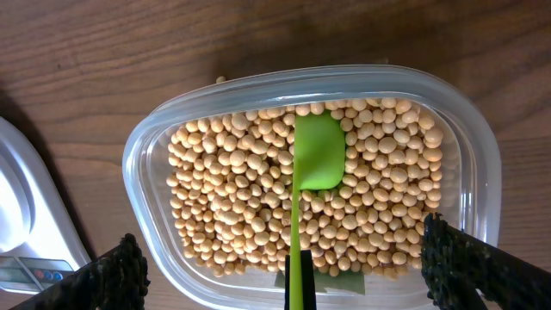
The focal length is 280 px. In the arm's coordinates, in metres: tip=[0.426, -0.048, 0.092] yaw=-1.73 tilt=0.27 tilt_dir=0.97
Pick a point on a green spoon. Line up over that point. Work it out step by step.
Green spoon: at (318, 168)
Where the gripper would land: (297, 192)
Error right in the picture: about 0.011 m
Error up in the picture: about 0.015 m
Picture right, in the arm's axes = (cos(yaw), sin(yaw)) = (cos(-1.73), sin(-1.73)) = (-0.159, -0.987)
Picture up, in the arm's axes = (-sin(yaw), cos(yaw)) = (0.987, -0.159)
Move = error right * picture right + error up * picture up = 0.011 * (-0.159, -0.987) + 0.015 * (0.987, -0.159) = (0.013, -0.013) m
Target = tip + move = (0.426, -0.048) + (0.013, -0.013) = (0.439, -0.061) m
Length of the move = sqrt(0.013^2 + (-0.013)^2) = 0.018 m
Lined up to begin with (within 0.02 m)? 0.018 < 0.02, so yes
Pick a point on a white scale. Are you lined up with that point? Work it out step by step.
White scale: at (43, 252)
Where the gripper would land: (297, 192)
Error right in the picture: about -0.252 m
Error up in the picture: about -0.114 m
Picture right, in the arm's axes = (cos(yaw), sin(yaw)) = (cos(-1.73), sin(-1.73)) = (-0.159, -0.987)
Picture up, in the arm's axes = (-sin(yaw), cos(yaw)) = (0.987, -0.159)
Move = error right * picture right + error up * picture up = -0.252 * (-0.159, -0.987) + (-0.114) * (0.987, -0.159) = (-0.072, 0.267) m
Target = tip + move = (0.426, -0.048) + (-0.072, 0.267) = (0.354, 0.219) m
Length of the move = sqrt((-0.072)^2 + 0.267^2) = 0.277 m
Lined up (within 0.02 m)? 0.277 >= 0.02, so no
